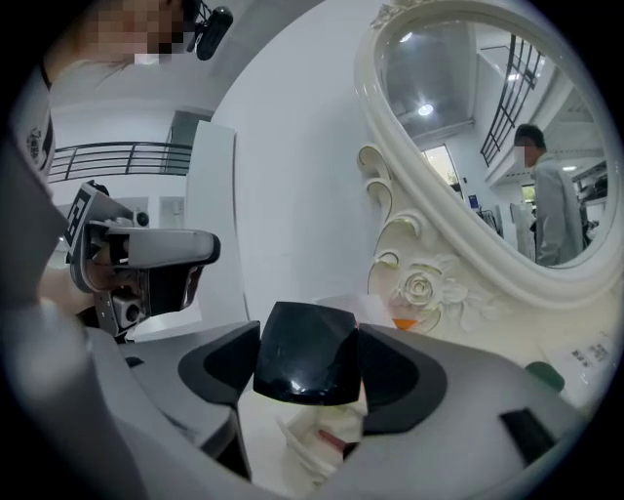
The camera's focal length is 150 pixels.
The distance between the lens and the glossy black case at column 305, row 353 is 88 mm.
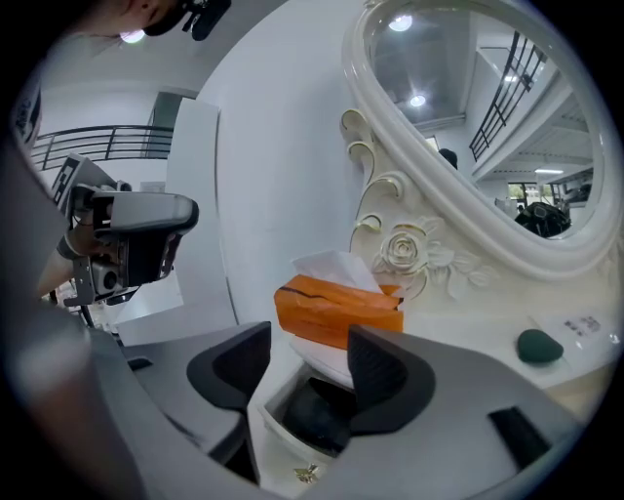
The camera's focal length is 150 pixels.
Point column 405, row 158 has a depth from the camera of 156 mm.
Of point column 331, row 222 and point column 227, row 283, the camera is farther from point column 227, row 283.
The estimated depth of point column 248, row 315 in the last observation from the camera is 599 mm.
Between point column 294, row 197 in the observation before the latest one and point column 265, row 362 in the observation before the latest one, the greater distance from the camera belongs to point column 294, row 197 in the observation before the latest one.
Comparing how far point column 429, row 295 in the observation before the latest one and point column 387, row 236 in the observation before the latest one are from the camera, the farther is point column 387, row 236 in the observation before the latest one.
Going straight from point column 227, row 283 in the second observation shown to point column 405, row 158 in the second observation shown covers 834 mm.
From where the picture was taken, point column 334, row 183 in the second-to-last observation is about 295 mm away.
